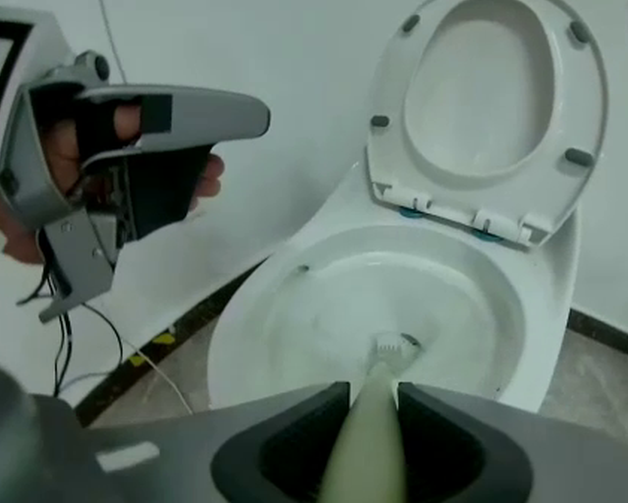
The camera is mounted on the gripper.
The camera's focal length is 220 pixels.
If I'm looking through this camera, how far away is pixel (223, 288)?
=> About 815 mm
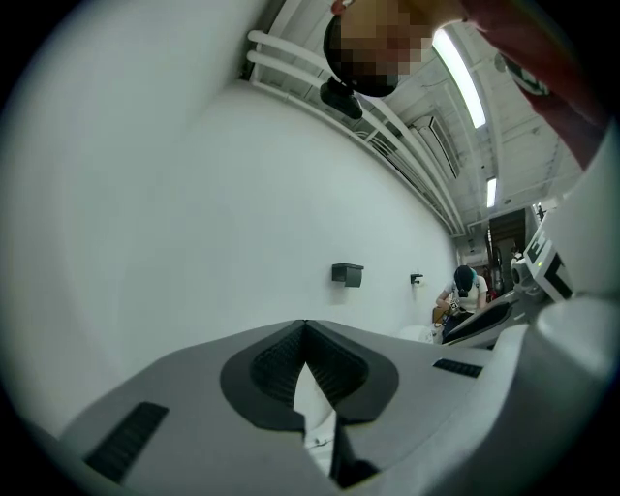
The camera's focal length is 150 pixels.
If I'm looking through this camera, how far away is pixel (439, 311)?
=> About 1526 mm
